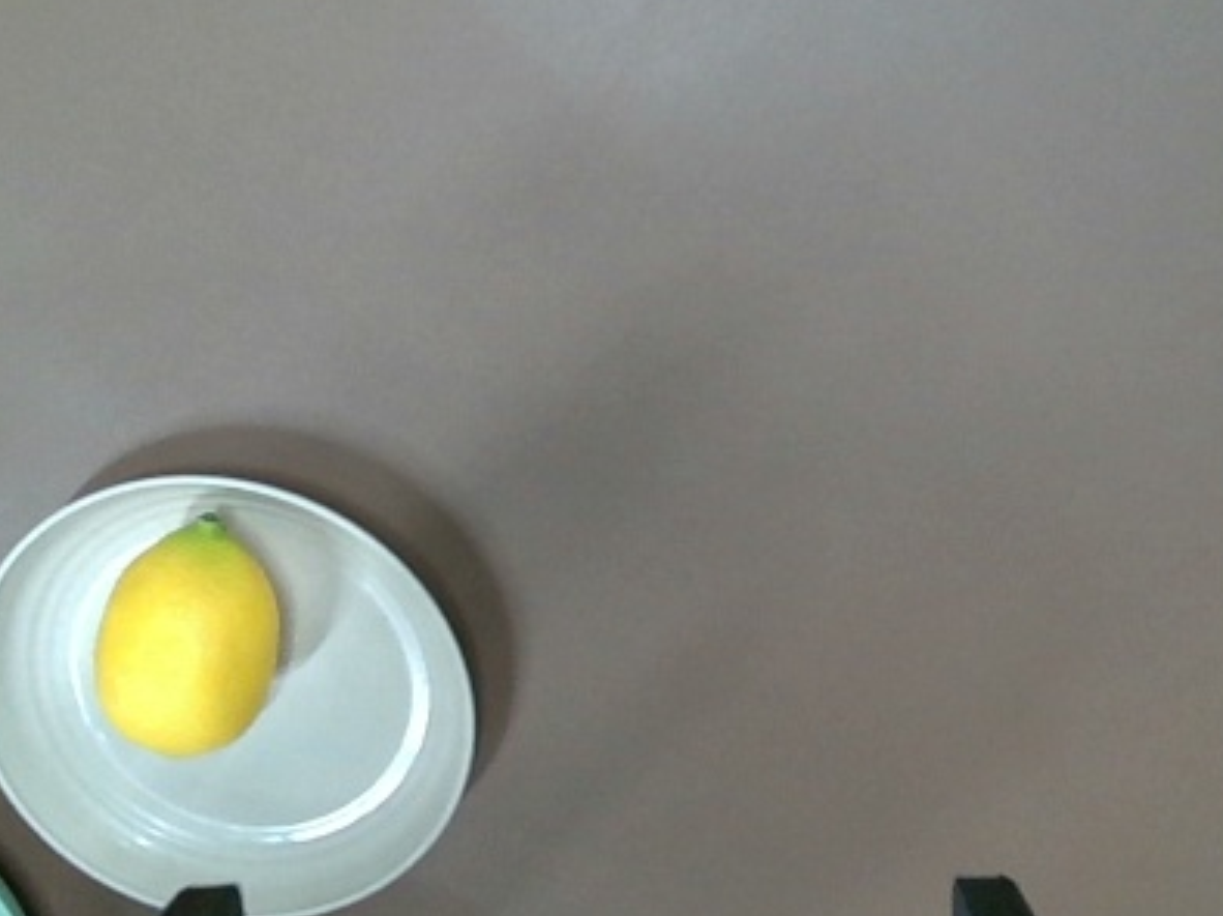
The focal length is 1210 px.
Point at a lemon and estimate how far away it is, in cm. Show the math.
Location: (187, 650)
Opposite edges: (111, 723), (263, 571)
Size in the image = sqrt((263 - 111)**2 + (723 - 571)**2) = 215 px
True size ~ 7.4 cm
Depth = focal length * true size / size in the image = 1210 * 7.4 / 215 = 41.6 cm
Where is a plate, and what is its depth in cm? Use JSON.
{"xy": [339, 790], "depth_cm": 49.1}
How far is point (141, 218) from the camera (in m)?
0.43
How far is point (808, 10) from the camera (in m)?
0.41
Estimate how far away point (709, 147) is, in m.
0.42
